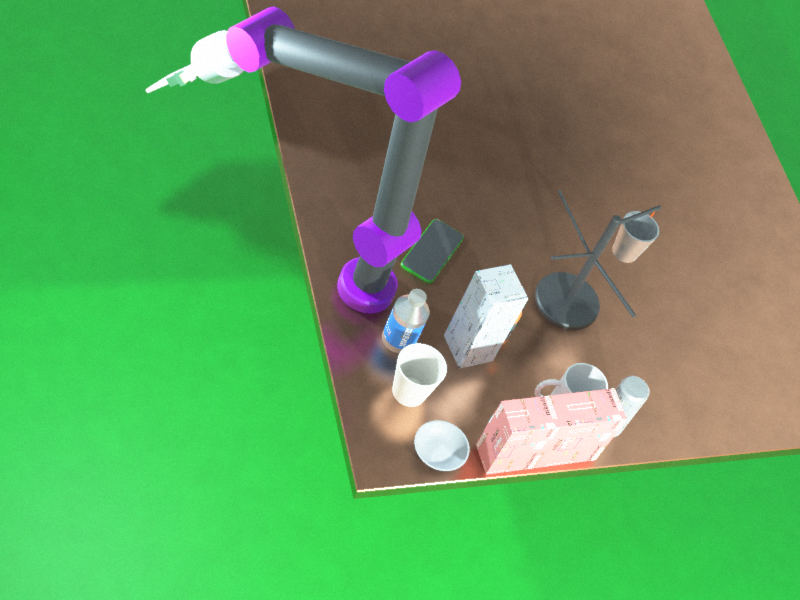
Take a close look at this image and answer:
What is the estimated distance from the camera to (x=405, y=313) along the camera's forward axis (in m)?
2.323

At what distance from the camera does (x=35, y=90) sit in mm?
3646

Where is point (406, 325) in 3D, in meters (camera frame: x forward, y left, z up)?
(2.332, -0.011, -0.044)

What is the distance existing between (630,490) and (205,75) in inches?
63.81

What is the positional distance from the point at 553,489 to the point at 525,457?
1080 mm

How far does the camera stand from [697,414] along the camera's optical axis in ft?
8.166

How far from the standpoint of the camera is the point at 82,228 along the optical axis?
11.252ft

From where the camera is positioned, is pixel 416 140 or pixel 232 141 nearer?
pixel 416 140

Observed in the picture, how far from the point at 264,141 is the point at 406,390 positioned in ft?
5.289

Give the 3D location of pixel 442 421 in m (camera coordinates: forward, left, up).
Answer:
(2.317, -0.073, -0.208)

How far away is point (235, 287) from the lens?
3442 mm

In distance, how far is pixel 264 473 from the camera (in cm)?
316.4

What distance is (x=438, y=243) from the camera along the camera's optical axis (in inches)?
100.70

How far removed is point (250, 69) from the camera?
7.388ft

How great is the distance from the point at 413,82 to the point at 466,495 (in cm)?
149.0

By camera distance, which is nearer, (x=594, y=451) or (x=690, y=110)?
(x=594, y=451)

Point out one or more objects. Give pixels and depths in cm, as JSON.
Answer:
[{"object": "cup", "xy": [634, 237], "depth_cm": 237.7}, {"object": "phone", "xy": [432, 251], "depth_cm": 254.3}]
